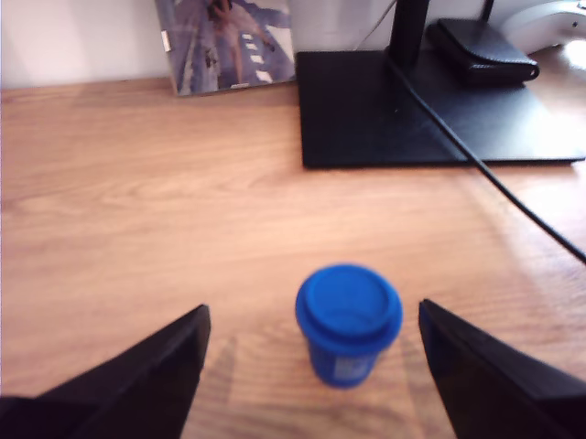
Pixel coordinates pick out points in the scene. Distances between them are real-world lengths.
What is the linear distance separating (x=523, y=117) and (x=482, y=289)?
0.553ft

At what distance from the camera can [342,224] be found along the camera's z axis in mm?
222

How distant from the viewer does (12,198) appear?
0.24 metres

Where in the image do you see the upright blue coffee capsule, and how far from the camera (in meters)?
(348, 322), 0.126 meters

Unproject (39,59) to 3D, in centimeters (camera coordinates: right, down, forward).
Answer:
(-21.1, -13.1, 34.2)

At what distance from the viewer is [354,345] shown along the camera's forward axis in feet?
0.41

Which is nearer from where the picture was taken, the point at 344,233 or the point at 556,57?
the point at 344,233

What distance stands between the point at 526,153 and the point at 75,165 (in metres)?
0.29

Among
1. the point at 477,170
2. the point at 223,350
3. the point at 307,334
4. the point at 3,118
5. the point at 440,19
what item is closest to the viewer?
the point at 307,334

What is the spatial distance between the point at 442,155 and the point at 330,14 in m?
0.18

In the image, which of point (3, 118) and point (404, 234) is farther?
point (3, 118)

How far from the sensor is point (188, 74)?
0.33 m

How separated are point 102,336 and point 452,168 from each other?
8.48 inches

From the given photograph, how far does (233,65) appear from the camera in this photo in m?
0.33

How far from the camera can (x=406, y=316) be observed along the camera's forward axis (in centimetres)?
17.8

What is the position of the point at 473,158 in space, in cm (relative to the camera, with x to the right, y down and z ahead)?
(10.8, -3.6, 25.3)

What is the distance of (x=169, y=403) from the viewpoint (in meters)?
0.10

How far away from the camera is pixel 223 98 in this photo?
34.0cm
